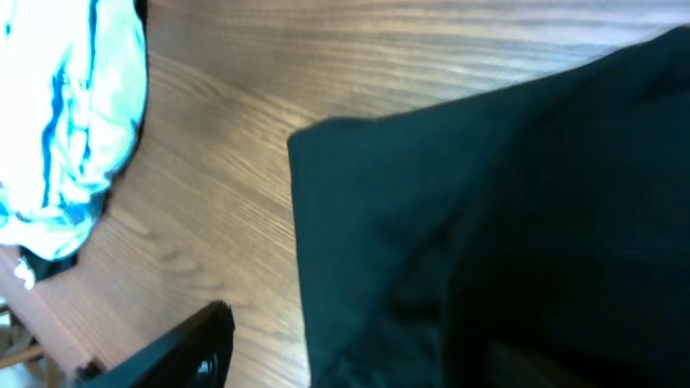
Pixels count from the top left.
Input: Panning which way, right or left, would bring the dark fabric at pixel <492, 208> through the centre of the view before it exits?
Output: Right
Input: Which side should I shove the wrinkled cloth at pixel <72, 46> from, left or right, so it slides out of the frame across the more distant side edge?
Output: Left
Input: Turning the image 90 degrees counterclockwise, in which half would the wrinkled cloth at pixel <72, 46> land, bottom or top?
Output: Bottom
